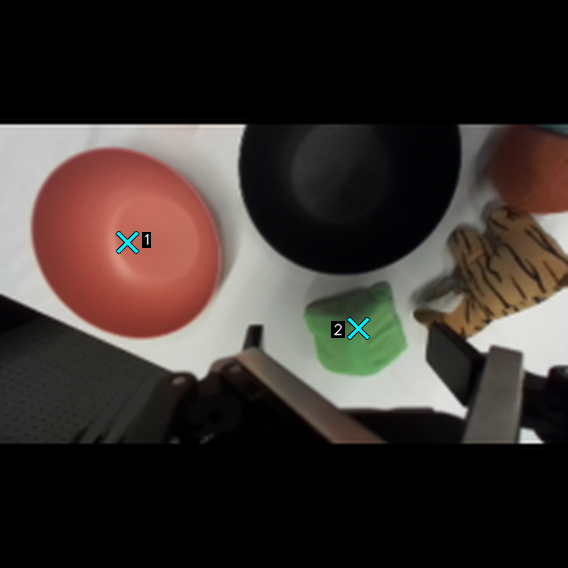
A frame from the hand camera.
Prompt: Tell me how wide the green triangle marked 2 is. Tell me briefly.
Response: About 9.4 cm, judging by the image.

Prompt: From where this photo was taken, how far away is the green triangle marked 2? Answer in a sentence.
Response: It's about 30.3 cm away.

